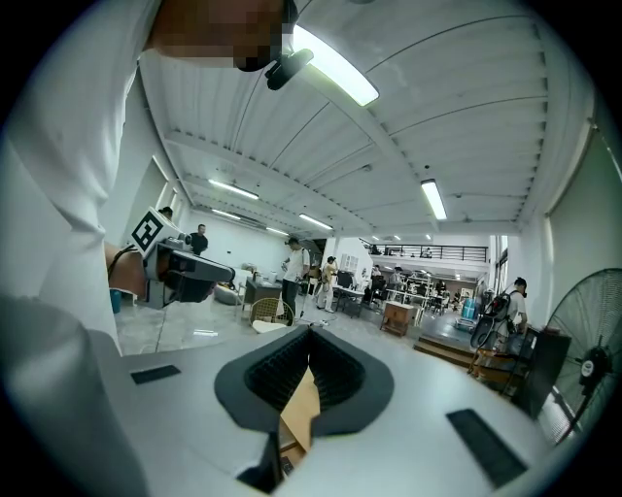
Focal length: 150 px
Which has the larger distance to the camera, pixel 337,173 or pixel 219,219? Pixel 219,219.
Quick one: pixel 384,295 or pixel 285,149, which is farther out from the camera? Pixel 384,295.
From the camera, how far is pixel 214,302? 2.76 metres.
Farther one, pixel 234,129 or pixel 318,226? Pixel 318,226.
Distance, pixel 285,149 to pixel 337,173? 0.99 metres.
